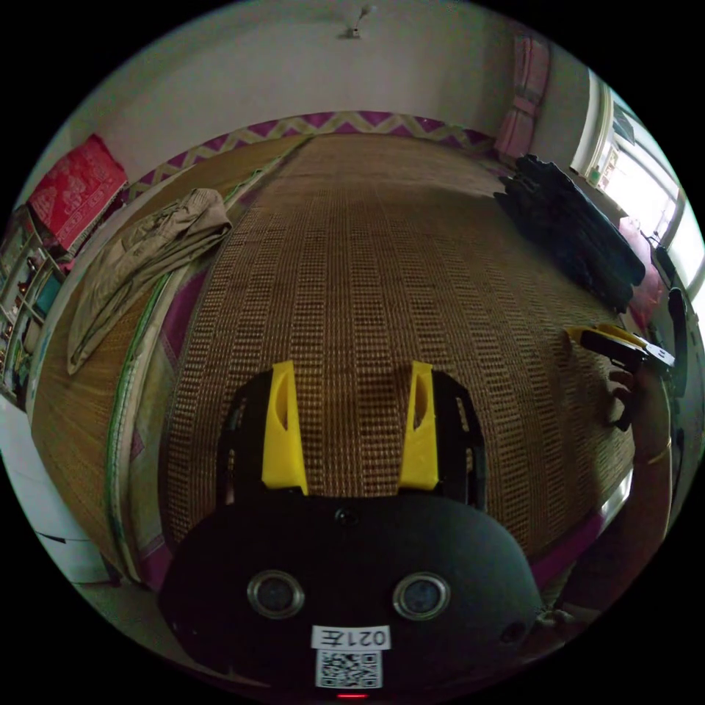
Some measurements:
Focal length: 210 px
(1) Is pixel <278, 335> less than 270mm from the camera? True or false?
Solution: True.
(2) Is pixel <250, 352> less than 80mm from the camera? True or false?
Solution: False.
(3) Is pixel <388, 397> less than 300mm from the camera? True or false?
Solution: True.
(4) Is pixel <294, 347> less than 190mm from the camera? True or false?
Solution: True.
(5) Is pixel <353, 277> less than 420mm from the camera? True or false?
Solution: True.
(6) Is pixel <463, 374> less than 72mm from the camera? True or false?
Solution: False.
